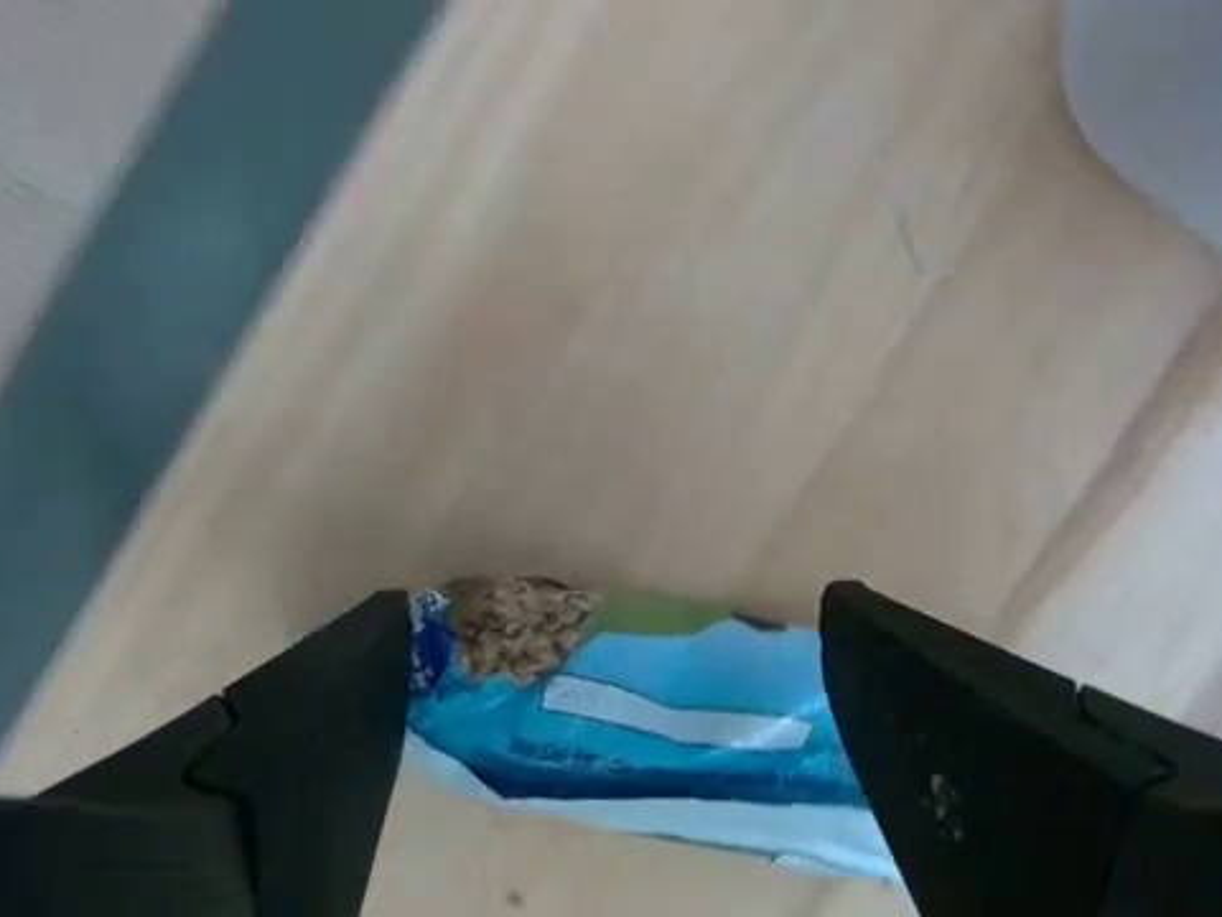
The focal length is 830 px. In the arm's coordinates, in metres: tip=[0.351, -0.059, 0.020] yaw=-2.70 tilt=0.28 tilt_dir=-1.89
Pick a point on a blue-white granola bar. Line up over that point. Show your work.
Blue-white granola bar: pixel (630, 727)
Where the gripper would land: (559, 555)
Gap right in the image ≈ 0.007 m
Gap up in the image ≈ -0.022 m
Image right, in the arm's axes = (cos(yaw), sin(yaw)) = (cos(-2.70), sin(-2.70)) = (-0.904, -0.427)
Image up, in the arm's axes = (-sin(yaw), cos(yaw)) = (0.427, -0.904)
Move = gap right · image right + gap up · image up = 0.007 · (-0.904, -0.427) + (-0.022) · (0.427, -0.904) = (-0.016, 0.017) m
Goal = tip + move = (0.351, -0.059) + (-0.016, 0.017) = (0.335, -0.042) m
Length of the move = √((-0.016)² + 0.017²) = 0.023 m
Lined up to begin with (within 0.02 m)? 0.023 ≥ 0.02, so no
